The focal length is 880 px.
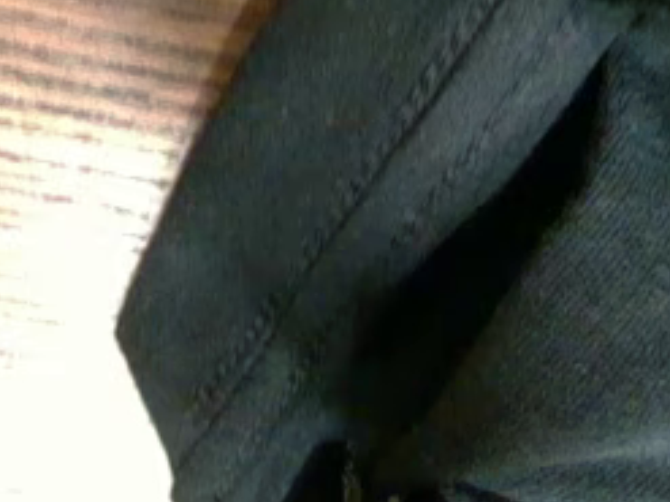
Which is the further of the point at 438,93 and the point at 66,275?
the point at 66,275

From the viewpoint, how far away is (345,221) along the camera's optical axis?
4.07 inches

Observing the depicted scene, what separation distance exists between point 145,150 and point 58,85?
0.042 ft

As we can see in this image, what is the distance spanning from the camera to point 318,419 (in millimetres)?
112

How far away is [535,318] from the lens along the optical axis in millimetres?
105

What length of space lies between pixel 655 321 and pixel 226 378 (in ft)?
0.17

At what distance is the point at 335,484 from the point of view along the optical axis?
0.08m

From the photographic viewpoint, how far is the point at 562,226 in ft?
0.34

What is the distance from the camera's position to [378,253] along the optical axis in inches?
4.10

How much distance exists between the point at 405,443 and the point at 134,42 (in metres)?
0.06

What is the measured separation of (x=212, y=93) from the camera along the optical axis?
0.11m

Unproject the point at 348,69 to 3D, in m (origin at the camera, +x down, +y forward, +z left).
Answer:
(-0.021, 0.098, -0.002)

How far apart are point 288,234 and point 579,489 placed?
51 mm

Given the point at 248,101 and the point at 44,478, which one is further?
the point at 44,478

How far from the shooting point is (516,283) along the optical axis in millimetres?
105

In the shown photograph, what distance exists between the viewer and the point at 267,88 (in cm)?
10.1

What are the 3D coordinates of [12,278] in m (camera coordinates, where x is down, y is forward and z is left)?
(0.003, 0.120, 0.043)

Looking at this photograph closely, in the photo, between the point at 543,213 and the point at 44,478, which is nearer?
the point at 543,213

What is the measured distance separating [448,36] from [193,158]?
35 millimetres

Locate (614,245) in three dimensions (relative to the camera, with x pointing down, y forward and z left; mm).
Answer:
(-1, 103, -33)

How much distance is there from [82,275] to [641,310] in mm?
72
